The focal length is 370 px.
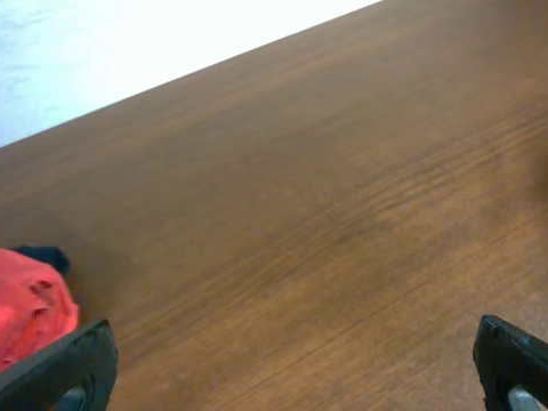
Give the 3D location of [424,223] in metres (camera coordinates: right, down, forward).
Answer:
(0.123, 0.014, 0.296)

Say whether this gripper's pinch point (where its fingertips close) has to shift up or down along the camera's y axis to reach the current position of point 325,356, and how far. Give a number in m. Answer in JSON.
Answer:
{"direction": "down", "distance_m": 0.064}

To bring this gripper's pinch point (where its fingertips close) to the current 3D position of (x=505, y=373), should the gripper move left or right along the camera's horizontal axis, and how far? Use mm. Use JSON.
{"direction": "right", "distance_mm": 46}

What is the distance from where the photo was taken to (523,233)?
0.883 feet

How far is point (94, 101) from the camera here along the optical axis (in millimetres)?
558

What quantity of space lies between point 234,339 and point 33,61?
0.47 meters

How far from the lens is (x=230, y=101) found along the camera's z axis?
50.1 centimetres

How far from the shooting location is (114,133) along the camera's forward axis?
0.50 metres

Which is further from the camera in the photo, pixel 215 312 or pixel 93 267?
pixel 93 267

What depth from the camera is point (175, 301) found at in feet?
0.96

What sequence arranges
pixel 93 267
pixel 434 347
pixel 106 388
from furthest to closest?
1. pixel 93 267
2. pixel 434 347
3. pixel 106 388

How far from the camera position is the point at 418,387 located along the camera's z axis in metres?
0.21

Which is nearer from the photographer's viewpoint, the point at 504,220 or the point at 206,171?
the point at 504,220

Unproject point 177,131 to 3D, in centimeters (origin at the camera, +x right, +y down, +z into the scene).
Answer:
(-12.0, -9.2, 47.3)

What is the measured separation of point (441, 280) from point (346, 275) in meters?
0.07

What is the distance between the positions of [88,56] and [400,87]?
0.42 metres

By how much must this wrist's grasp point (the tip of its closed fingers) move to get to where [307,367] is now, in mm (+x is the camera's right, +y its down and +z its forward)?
(16, 70, 142)

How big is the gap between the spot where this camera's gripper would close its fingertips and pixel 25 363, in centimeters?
5.7

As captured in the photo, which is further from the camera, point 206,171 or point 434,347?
point 206,171

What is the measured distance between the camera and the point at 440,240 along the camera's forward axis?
11.08 inches

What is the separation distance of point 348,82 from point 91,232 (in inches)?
13.62

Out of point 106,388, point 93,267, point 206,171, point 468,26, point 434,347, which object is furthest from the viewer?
point 468,26

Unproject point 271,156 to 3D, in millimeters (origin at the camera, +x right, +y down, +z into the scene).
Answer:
(-2, -52, 397)

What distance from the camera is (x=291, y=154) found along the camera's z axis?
1.289 ft

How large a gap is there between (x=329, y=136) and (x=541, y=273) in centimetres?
23.6

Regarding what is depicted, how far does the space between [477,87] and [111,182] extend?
1.416 ft

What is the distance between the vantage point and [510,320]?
228 mm
